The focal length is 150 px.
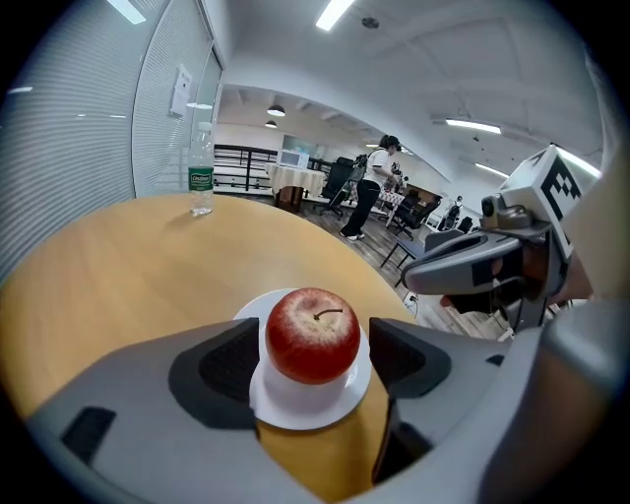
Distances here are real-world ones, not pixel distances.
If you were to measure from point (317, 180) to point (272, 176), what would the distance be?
26.56 inches

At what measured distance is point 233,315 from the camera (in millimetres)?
157

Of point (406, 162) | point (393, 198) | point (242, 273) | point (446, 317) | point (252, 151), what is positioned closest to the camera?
point (242, 273)

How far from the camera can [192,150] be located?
0.25 m

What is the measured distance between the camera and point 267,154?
8.883 ft

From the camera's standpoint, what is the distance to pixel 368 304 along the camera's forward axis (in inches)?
8.60

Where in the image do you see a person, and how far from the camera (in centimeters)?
[375,187], 173.3 centimeters

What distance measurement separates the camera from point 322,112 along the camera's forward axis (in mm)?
2933

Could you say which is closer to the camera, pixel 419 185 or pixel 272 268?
pixel 272 268

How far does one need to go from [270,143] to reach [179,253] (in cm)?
495.9

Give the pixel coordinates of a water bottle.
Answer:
(200, 182)

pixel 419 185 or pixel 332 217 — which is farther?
pixel 419 185

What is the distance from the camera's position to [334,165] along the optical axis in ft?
8.51

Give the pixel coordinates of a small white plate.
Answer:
(294, 412)

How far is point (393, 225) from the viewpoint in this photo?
11.217 ft

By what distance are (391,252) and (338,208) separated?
5.770 feet

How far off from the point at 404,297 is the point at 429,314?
0.32m

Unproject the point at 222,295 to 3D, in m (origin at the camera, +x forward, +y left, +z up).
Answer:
(0.174, 0.121, -0.060)

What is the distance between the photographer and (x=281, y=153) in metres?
1.93

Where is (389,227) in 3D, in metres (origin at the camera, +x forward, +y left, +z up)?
(3.312, -1.791, 0.538)

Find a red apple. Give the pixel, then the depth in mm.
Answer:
(312, 335), 89 mm
